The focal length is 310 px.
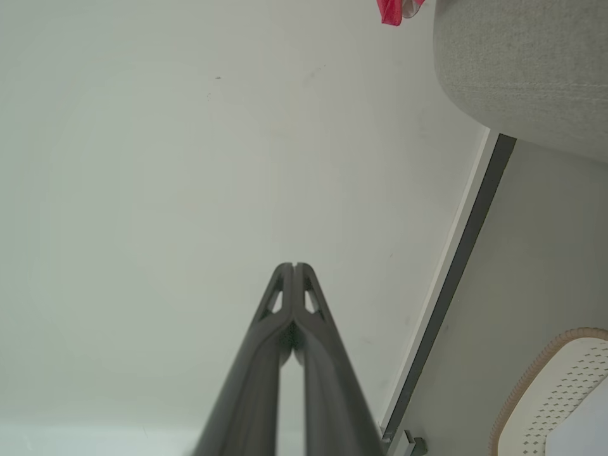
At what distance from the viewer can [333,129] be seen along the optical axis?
0.61 metres

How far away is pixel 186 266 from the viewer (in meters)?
0.71

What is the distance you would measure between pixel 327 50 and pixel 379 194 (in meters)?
0.29

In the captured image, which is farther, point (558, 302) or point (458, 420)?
point (458, 420)

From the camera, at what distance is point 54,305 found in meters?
0.71

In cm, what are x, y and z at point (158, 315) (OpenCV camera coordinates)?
(-36.4, 21.7, 75.2)

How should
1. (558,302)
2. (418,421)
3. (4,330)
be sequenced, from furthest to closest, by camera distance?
1. (418,421)
2. (4,330)
3. (558,302)

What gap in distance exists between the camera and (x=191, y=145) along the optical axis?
599mm

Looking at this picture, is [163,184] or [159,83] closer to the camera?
[159,83]

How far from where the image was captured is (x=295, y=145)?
618 mm

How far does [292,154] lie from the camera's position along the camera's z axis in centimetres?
62.5

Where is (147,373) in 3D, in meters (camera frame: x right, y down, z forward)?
(-0.443, 0.411, 0.833)

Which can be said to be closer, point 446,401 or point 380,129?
point 380,129

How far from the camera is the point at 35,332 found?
0.74 m

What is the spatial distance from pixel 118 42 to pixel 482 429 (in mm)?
1043

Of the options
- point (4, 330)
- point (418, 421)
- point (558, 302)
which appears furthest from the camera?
point (418, 421)

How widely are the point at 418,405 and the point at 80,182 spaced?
1067 millimetres

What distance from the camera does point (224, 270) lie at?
0.72m

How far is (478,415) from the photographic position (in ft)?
2.21

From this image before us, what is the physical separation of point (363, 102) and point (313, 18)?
16.1 cm

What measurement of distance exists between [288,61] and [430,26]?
25.2cm

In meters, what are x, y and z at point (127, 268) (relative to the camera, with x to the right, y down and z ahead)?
(-0.401, 0.092, 0.692)

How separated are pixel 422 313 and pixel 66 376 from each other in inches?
39.45
